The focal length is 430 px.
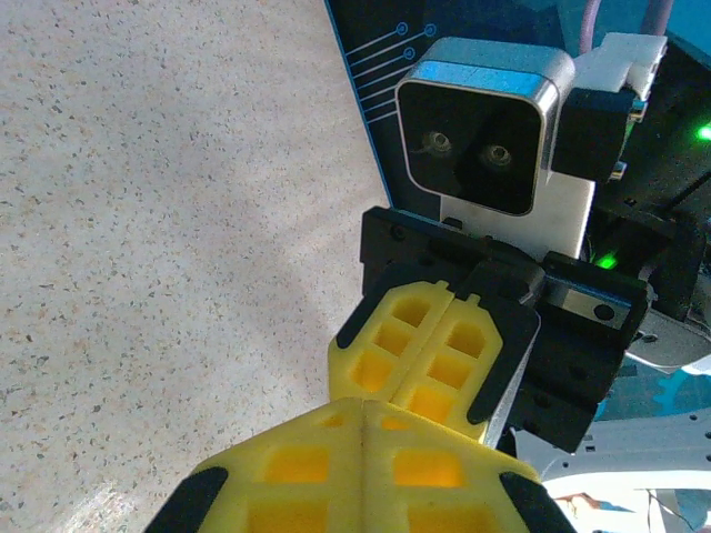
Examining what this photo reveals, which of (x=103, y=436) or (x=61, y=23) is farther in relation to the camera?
(x=61, y=23)

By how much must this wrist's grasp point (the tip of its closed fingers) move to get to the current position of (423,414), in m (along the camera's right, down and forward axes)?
(0.017, 0.007, 0.025)

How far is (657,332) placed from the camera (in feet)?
0.667

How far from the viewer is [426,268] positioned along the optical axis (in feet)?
0.495

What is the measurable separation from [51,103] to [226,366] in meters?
0.190

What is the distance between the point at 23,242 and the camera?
0.673 ft

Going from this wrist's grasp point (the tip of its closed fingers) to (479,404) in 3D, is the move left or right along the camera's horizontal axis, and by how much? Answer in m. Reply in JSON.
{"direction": "right", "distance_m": 0.031}

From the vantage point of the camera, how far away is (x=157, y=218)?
0.279m

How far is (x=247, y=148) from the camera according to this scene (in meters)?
0.384

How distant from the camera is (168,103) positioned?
30.9 centimetres

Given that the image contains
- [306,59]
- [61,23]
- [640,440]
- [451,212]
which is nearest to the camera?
[451,212]

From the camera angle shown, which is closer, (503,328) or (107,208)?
(503,328)

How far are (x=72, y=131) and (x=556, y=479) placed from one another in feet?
1.536

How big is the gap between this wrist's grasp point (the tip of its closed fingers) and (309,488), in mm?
35

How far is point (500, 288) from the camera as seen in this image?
13.6 centimetres

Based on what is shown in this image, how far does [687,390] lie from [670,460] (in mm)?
402

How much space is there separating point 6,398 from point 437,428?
20.1 cm

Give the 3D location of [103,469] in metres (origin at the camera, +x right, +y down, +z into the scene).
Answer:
(-0.127, 0.102, 0.216)

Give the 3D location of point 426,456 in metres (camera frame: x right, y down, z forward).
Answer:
(0.011, 0.031, 0.070)

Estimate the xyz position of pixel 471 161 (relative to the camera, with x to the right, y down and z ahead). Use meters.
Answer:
(0.034, -0.031, 0.128)

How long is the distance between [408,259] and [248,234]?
0.224m

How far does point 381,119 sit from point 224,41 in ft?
1.172

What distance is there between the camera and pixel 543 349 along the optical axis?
154mm

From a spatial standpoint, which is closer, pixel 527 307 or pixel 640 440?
pixel 527 307

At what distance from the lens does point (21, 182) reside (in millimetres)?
210

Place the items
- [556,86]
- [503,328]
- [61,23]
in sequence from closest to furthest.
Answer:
[556,86], [503,328], [61,23]

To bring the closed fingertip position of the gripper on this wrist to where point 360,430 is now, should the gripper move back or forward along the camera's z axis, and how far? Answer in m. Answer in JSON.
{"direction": "back", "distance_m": 0.018}
